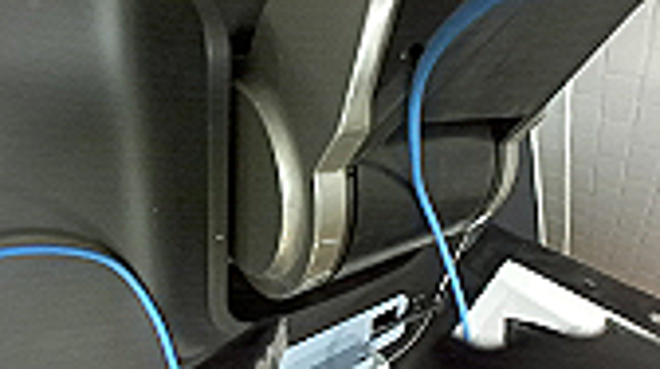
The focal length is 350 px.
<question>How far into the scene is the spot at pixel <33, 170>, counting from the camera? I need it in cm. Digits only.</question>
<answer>16</answer>
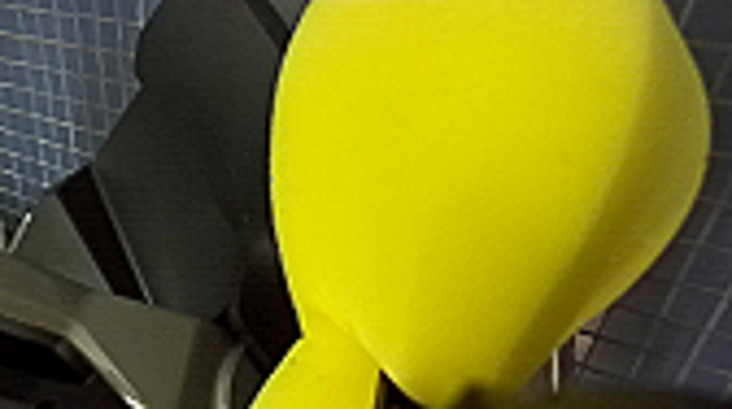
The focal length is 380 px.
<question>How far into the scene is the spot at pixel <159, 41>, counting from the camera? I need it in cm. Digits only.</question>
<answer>28</answer>
